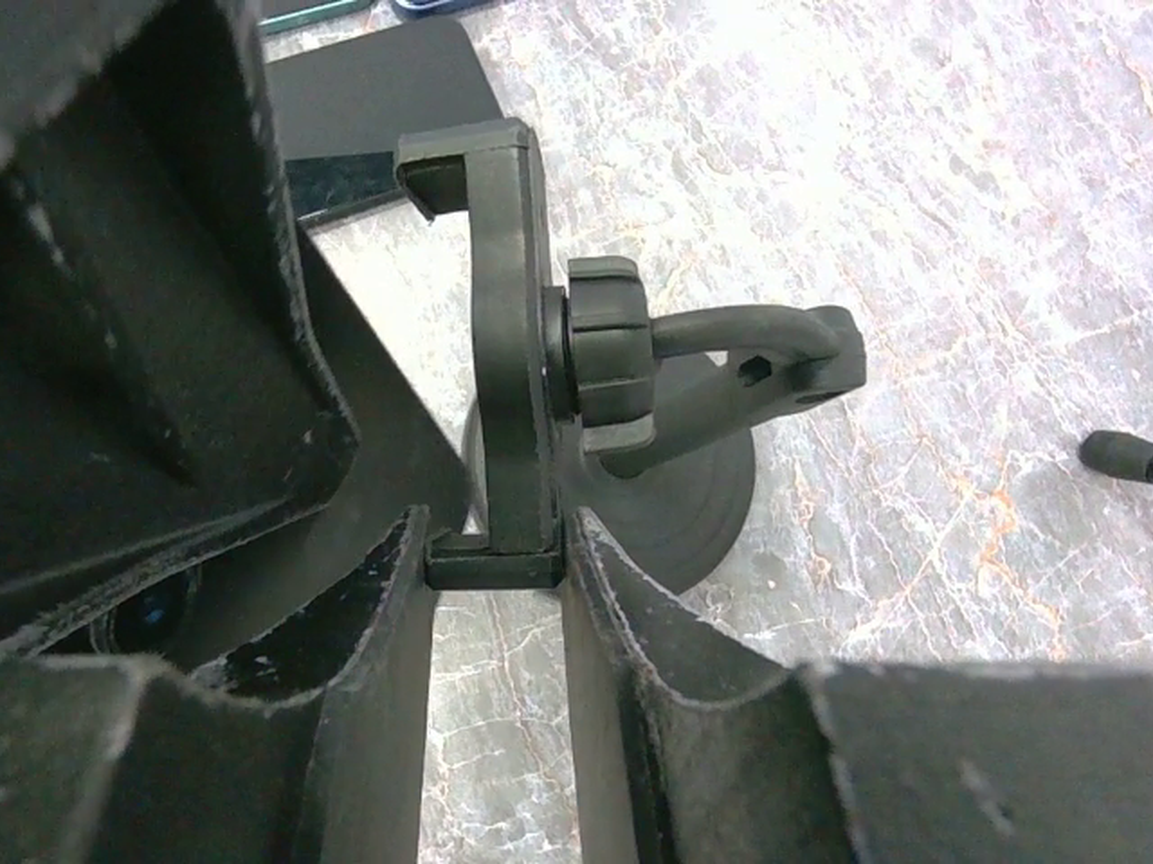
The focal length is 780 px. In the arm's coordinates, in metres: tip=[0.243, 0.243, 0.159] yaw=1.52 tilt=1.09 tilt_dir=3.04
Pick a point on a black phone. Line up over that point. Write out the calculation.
Black phone: at (386, 85)
Going straight down, the gripper lands at: (499, 522)
Gap right in the image ≈ -0.035 m
Gap up in the image ≈ 0.194 m
Image right, in the arm's axes = (cos(yaw), sin(yaw)) = (cos(1.52), sin(1.52)) = (0.051, 0.999)
Image up, in the arm's axes = (-sin(yaw), cos(yaw)) = (-0.999, 0.051)
Move = gap right × image right + gap up × image up = -0.035 × (0.051, 0.999) + 0.194 × (-0.999, 0.051) = (-0.196, -0.025) m
Target = tip + move = (0.243, 0.243) + (-0.196, -0.025) = (0.047, 0.218) m
Length of the move = √((-0.196)² + (-0.025)²) = 0.198 m
Already lined up (within 0.02 m)? 0.198 ≥ 0.02, so no
